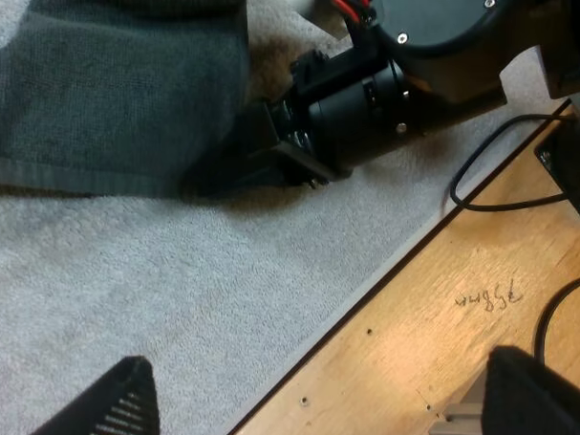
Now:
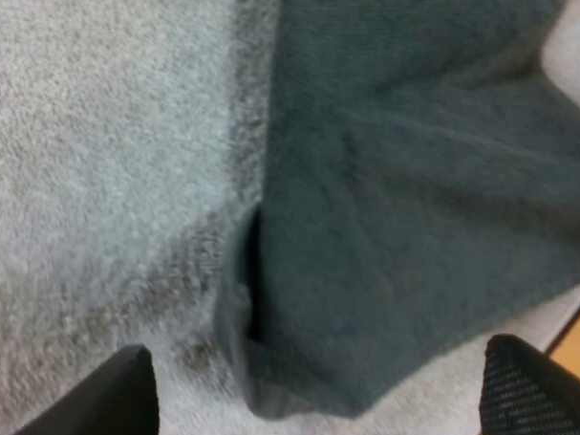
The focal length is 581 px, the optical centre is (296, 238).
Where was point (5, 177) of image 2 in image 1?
out of view
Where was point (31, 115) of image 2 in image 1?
out of view
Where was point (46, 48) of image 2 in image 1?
out of view
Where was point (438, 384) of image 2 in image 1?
[298, 269]
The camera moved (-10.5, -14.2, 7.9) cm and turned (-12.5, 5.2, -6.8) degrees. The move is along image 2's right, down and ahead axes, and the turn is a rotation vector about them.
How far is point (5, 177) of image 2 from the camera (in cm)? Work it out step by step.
Same point in image 1: out of view, so can't triangulate
Depth: about 20.8 cm
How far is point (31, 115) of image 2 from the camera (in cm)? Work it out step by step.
Same point in image 1: out of view, so can't triangulate
Depth: about 21.3 cm
